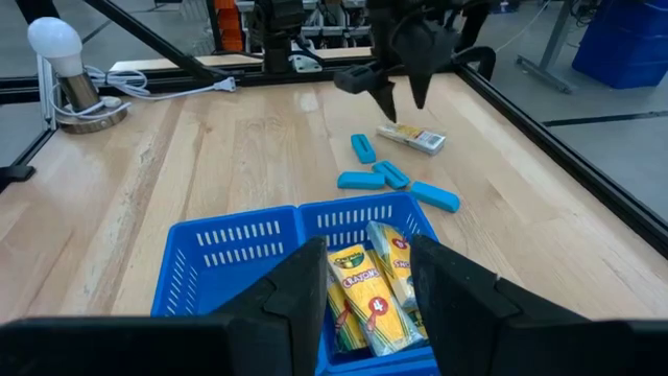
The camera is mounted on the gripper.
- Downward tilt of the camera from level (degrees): 39
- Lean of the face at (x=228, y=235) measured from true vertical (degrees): 9
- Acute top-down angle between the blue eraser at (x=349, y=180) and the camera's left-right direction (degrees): 6
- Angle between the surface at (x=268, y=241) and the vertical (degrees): 7
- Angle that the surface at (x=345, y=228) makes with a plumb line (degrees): 10
